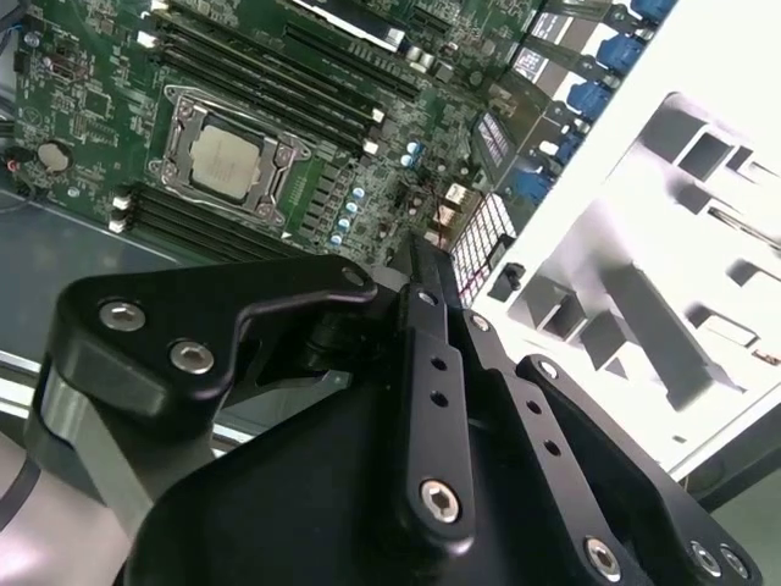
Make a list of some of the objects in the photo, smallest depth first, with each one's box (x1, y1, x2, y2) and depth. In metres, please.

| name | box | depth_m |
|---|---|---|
| black memory slot | [156, 15, 373, 128] | 0.293 |
| black memory slot | [286, 22, 419, 100] | 0.306 |
| black memory slot | [168, 0, 380, 117] | 0.307 |
| black memory slot | [166, 34, 369, 137] | 0.314 |
| green motherboard | [15, 0, 536, 266] | 0.323 |
| black memory slot | [132, 186, 305, 259] | 0.364 |

